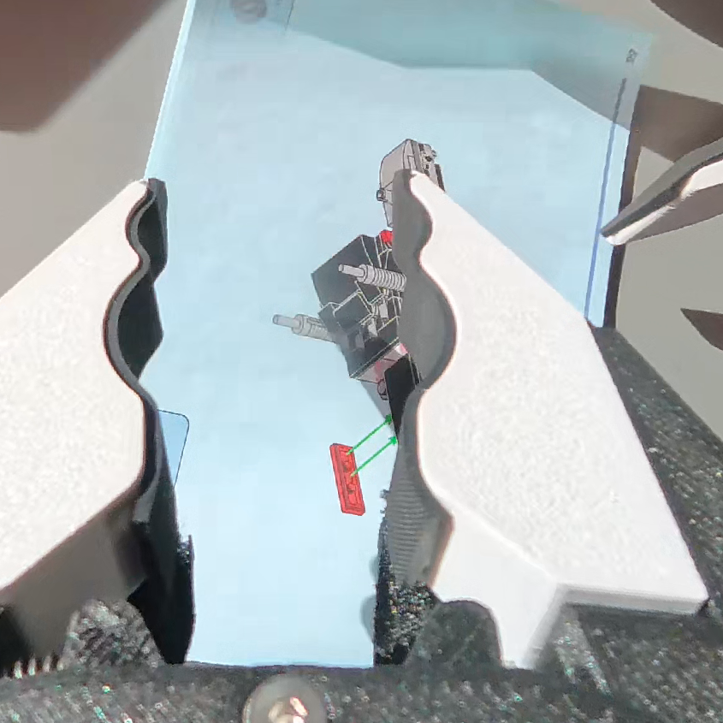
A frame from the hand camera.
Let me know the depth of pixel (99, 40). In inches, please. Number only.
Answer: 6.4
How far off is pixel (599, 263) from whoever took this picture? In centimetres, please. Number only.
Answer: 19.6
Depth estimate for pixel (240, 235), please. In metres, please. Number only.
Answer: 0.171
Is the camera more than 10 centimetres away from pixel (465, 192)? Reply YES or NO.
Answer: YES
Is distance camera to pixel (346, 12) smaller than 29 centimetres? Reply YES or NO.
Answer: YES
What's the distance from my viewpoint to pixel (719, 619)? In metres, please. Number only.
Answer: 0.069
